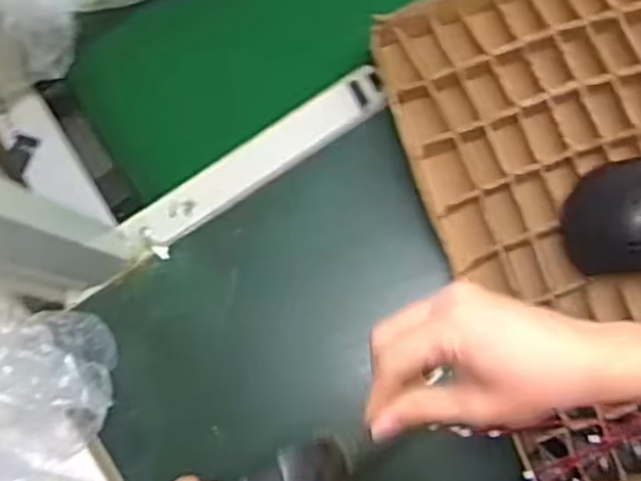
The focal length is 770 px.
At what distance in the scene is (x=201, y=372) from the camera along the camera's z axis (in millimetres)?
745

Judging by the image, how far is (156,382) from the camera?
0.745 metres

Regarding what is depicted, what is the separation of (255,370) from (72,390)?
170 millimetres

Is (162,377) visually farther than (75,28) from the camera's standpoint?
No

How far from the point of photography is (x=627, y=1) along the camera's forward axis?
2.233ft

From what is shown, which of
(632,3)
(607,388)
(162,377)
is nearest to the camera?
(607,388)

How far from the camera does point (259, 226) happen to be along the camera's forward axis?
74.9cm

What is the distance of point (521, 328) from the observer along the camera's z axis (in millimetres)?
367

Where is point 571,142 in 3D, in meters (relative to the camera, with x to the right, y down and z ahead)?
(0.221, -0.085, 0.672)

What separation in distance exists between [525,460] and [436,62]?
0.356 m

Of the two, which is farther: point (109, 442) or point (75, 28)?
point (75, 28)

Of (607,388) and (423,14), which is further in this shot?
(423,14)

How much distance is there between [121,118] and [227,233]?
20.8 cm

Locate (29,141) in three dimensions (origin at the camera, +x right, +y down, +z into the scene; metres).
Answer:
(-0.314, -0.105, 0.881)

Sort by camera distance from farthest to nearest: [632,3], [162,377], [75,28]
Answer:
[75,28], [162,377], [632,3]

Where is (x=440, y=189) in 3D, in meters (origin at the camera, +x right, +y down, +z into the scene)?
(0.113, -0.046, 0.720)

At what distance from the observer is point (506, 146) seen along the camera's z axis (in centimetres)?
67.6

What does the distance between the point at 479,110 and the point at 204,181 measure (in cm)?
27.0

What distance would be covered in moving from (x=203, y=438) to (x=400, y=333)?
408 millimetres

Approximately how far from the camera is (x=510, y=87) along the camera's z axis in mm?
684

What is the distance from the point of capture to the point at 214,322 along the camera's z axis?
0.749m

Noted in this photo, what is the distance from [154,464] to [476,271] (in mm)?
350

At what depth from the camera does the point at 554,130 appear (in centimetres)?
67.8
